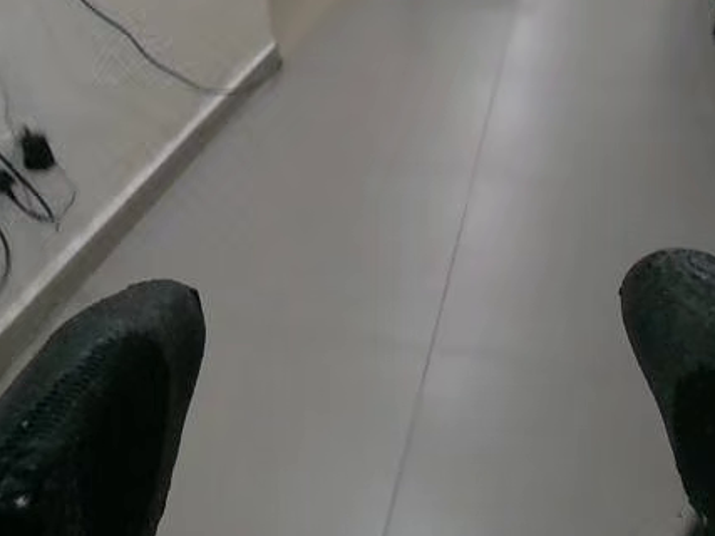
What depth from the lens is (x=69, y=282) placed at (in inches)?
45.33

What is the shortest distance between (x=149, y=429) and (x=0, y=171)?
3.374 feet

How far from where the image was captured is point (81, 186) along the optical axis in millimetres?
1148

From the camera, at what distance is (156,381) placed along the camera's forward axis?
8.0 centimetres

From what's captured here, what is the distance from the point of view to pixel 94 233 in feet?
3.93

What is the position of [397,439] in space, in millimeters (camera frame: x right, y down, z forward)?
(55, 231, 942)

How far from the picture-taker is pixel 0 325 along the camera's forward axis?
3.374 feet

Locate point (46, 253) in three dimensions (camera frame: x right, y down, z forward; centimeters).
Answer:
(-50.0, -2.4, 109.6)

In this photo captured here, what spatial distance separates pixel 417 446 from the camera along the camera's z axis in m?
0.93

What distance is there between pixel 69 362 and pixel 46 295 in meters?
1.14

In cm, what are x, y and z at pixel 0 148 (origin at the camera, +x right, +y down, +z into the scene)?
(-50.9, -17.1, 96.3)

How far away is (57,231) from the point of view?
43.76 inches

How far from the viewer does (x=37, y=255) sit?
1081 mm

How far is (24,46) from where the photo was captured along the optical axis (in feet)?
3.18

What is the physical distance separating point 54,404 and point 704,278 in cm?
7.6
